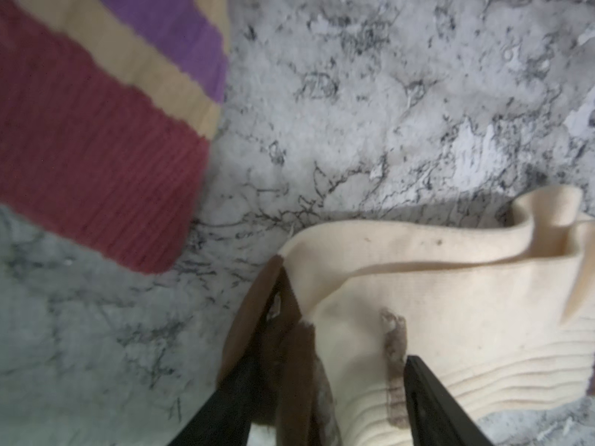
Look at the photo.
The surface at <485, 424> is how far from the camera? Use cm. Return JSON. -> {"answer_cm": 11.3}
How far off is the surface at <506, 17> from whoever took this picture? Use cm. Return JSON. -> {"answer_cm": 9.4}
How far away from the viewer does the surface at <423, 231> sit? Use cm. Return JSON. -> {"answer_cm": 9.3}
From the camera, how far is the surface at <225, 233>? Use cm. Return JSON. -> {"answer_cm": 9.3}
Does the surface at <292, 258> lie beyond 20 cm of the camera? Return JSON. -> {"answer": false}
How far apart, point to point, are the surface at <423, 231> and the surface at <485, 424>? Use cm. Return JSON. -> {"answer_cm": 10.4}
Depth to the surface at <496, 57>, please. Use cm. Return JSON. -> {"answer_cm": 9.5}
